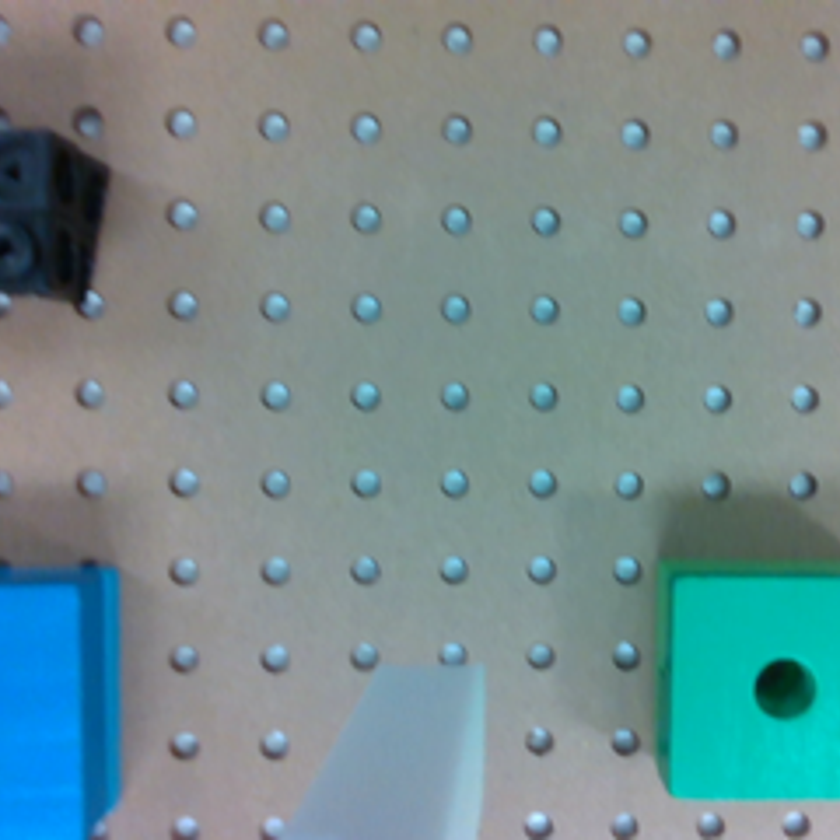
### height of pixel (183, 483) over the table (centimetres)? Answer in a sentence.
Pixel (183, 483) is 0.0 cm above the table.

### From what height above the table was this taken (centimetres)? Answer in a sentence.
The camera is 30.8 cm above the table.

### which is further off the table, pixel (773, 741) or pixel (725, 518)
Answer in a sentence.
The one that's higher is pixel (773, 741).

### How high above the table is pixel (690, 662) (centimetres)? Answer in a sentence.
Relative to the table, the height of pixel (690, 662) is 3.1 cm.

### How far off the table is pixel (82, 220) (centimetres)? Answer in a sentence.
Relative to the table, the height of pixel (82, 220) is 1.5 cm.

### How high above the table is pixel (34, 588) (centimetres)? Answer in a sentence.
Measured up from the table, pixel (34, 588) is at 2.9 cm.

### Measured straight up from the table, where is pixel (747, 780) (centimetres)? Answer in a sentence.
Measured up from the table, pixel (747, 780) is at 3.1 cm.

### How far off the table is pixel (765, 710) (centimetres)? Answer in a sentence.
Pixel (765, 710) is 3.0 cm above the table.

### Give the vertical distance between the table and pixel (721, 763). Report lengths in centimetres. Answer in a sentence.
Measured up from the table, pixel (721, 763) is at 3.1 cm.

